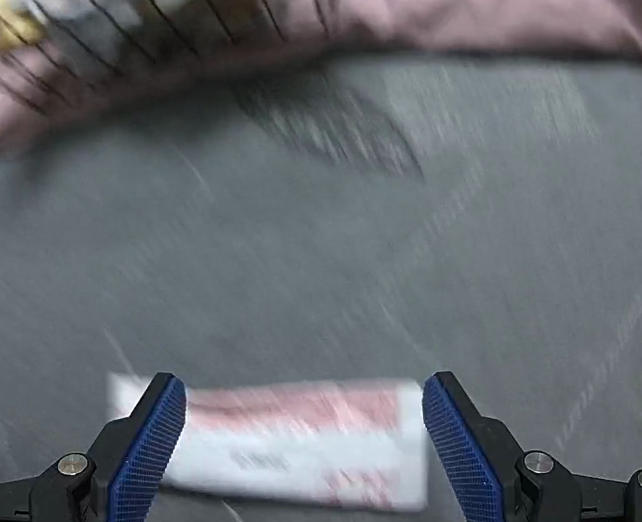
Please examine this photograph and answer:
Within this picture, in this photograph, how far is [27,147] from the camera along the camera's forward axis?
0.280 metres

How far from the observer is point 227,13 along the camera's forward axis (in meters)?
0.236

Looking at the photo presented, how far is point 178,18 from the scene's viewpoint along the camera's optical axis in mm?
230

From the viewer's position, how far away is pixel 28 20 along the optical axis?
7.84 inches

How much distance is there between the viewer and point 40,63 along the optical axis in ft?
0.759

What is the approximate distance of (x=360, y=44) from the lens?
0.863 ft

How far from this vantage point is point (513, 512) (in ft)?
0.208

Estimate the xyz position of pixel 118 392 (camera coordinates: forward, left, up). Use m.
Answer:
(0.195, 0.106, -0.069)

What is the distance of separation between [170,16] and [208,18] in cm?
2.5

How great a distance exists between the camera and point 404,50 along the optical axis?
0.259m

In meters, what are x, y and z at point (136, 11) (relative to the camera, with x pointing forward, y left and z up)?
(0.216, 0.116, 0.161)

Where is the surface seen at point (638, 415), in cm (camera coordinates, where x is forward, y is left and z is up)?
(15.8, -16.3, -7.8)

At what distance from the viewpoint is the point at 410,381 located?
18.4 cm
